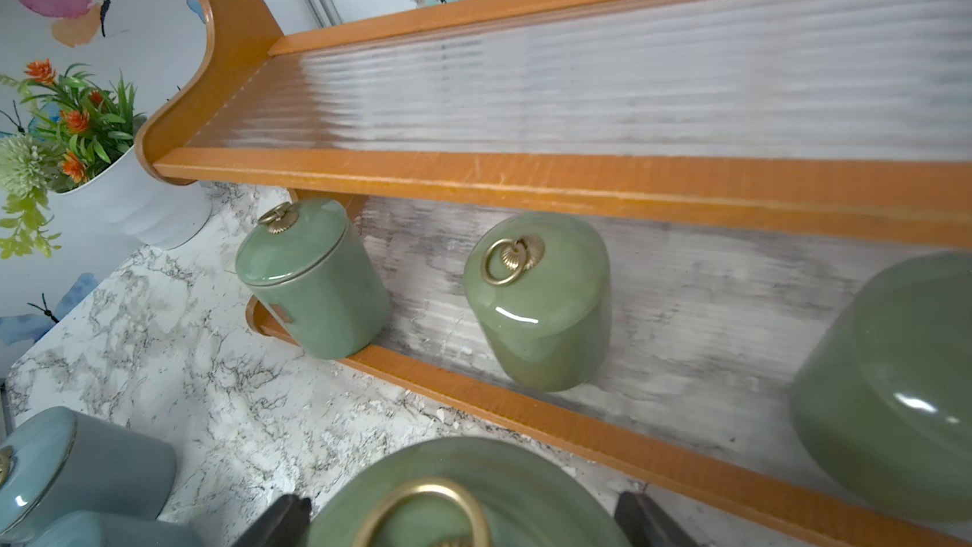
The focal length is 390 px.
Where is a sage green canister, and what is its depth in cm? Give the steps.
Pixel: (302, 259)
Edges: (265, 213), (373, 336)
Size in the image = √((373 - 265)² + (336 - 213)²) = 164 px
Real size ≈ 10.7 cm
Distance = focal length · real size / size in the image = 390 · 10.7 / 164 = 25.4 cm
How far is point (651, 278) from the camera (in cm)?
27.0
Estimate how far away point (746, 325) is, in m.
0.23
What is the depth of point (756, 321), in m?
0.23
